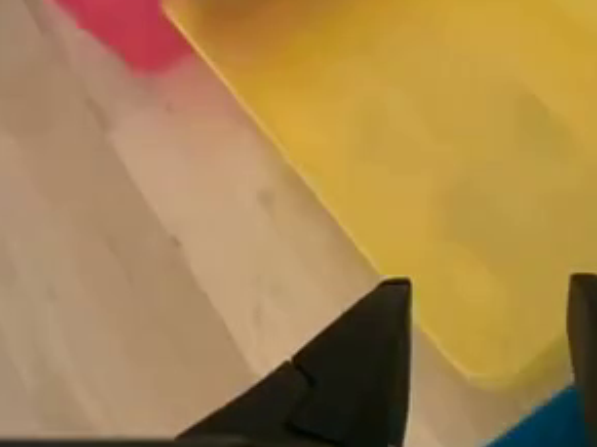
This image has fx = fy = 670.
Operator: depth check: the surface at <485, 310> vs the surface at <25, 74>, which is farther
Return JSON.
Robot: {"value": "surface at <25, 74>"}
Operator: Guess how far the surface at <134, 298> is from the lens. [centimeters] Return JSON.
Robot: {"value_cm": 34.7}
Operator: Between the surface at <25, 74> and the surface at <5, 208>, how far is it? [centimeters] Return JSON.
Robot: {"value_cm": 9.7}
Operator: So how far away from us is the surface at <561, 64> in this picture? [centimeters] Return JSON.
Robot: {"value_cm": 32.3}
